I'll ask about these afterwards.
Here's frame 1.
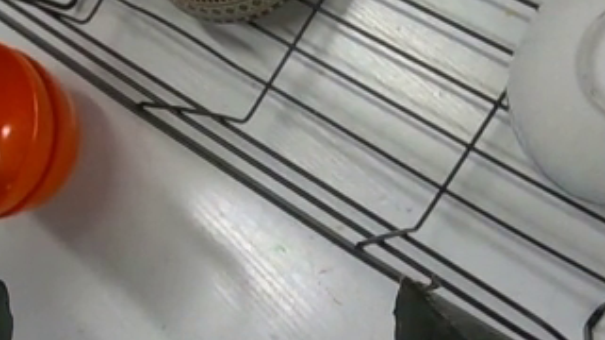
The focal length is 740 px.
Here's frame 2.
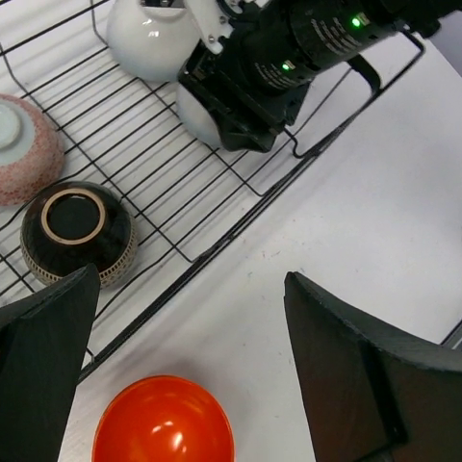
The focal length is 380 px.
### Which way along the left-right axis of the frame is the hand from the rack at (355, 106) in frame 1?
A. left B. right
A

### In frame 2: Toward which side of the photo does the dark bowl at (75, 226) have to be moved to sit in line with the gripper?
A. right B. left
A

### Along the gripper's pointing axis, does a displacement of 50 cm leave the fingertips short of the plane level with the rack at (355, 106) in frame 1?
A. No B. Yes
A

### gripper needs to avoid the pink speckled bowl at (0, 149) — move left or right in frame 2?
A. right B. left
A

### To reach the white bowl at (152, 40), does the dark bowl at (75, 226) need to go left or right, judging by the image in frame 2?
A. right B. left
A

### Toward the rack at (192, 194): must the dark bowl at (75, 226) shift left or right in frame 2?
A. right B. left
A

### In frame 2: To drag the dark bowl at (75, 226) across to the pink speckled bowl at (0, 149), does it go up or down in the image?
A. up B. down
A

